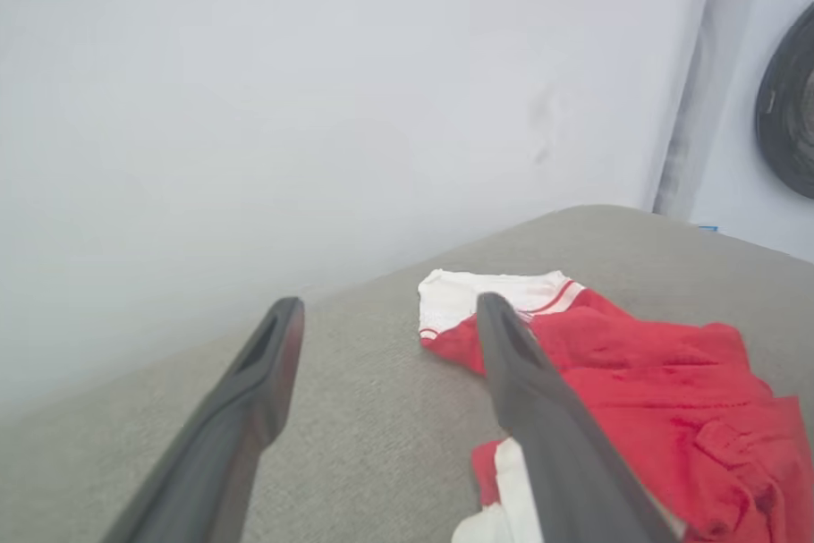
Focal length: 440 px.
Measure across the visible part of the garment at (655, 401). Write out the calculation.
True size: about 28.0 cm
Edges: (506, 275), (813, 536)
Apparent size = sqrt((813 - 506)^2 + (536 - 275)^2) = 403 px
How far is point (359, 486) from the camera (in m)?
0.25
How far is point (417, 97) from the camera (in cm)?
60.5
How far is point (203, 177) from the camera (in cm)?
47.9
